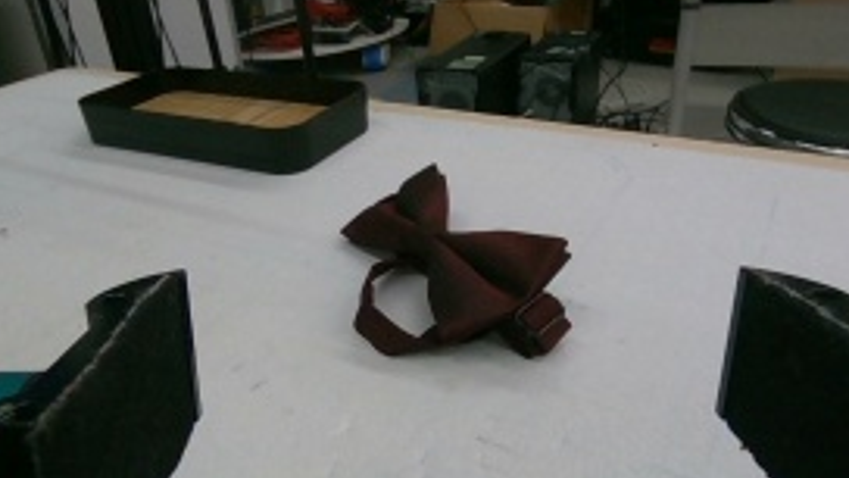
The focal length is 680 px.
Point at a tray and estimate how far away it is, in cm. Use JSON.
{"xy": [251, 139], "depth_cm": 40.8}
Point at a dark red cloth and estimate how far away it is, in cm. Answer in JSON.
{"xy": [491, 270], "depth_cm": 25.6}
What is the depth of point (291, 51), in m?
3.02
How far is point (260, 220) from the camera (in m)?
0.36
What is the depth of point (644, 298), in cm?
27.5
